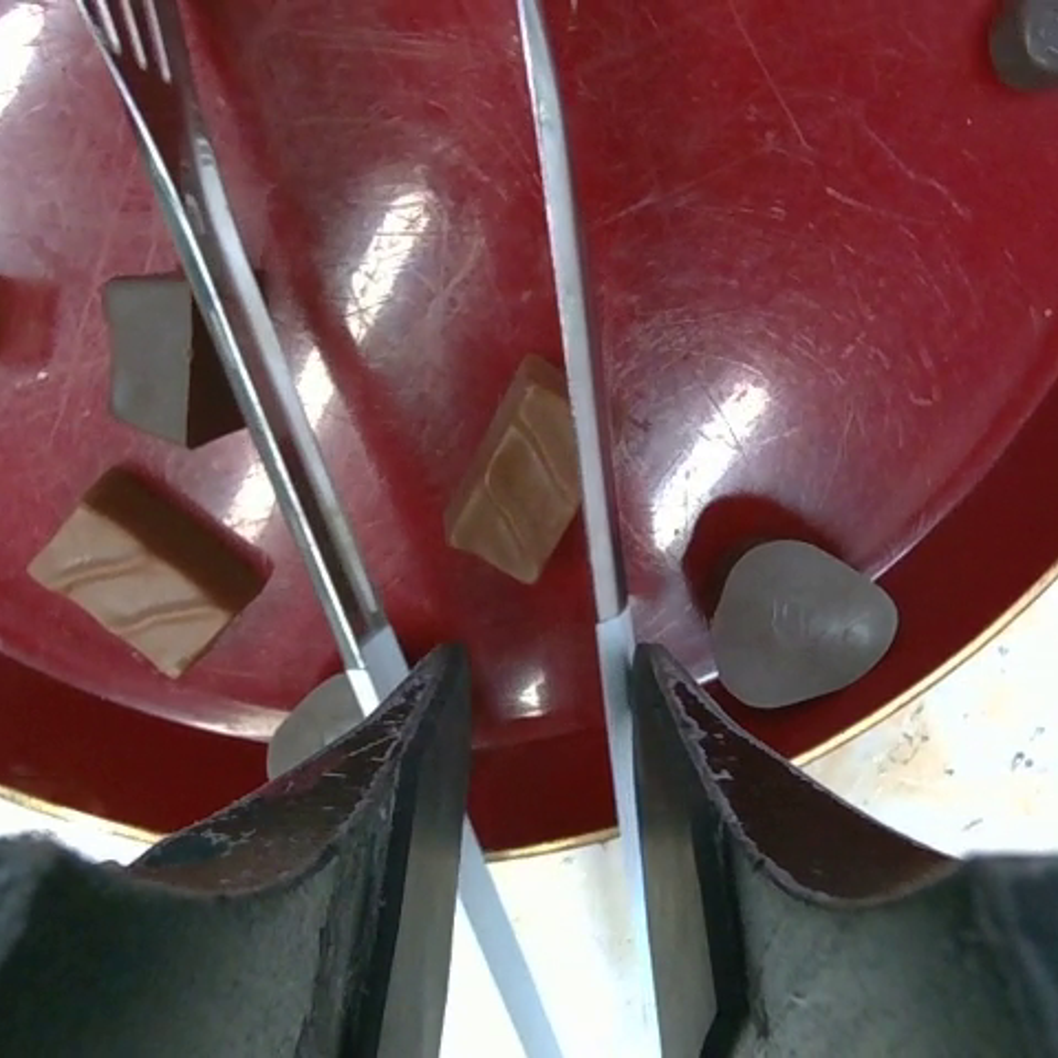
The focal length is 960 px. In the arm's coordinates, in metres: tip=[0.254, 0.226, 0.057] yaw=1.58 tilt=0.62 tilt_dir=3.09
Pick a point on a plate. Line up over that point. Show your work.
Plate: pixel (931, 263)
Where the gripper would land: (547, 591)
Offset right in the picture ≈ 0.070 m
Offset up in the picture ≈ 0.062 m
Picture right, in the arm's axes = (cos(yaw), sin(yaw)) = (cos(1.58), sin(1.58)) = (-0.009, 1.000)
Picture up, in the arm's axes = (-sin(yaw), cos(yaw)) = (-1.000, -0.009)
Move = offset right * picture right + offset up * picture up = 0.070 * (-0.009, 1.000) + 0.062 * (-1.000, -0.009) = (-0.063, 0.069) m
Goal = tip + move = (0.254, 0.226) + (-0.063, 0.069) = (0.191, 0.295) m
Distance to move = sqrt((-0.063)^2 + 0.069^2) = 0.093 m
Already lined up (within 0.02 m)? 0.093 >= 0.02, so no
